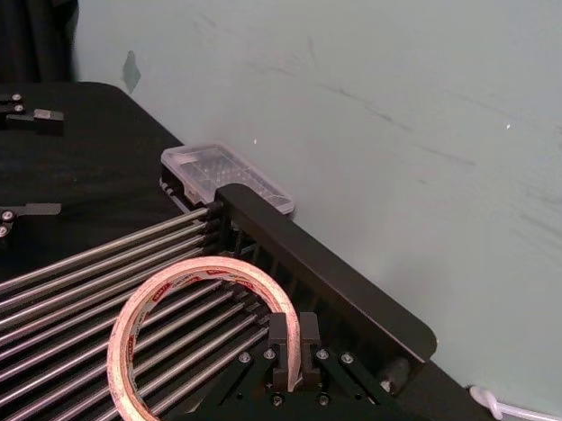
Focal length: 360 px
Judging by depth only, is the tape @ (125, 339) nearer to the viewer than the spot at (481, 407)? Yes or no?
yes
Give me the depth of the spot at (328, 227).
approximately 39.1 cm
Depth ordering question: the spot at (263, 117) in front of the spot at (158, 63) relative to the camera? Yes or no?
yes
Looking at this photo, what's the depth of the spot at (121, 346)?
approximately 17.0 cm
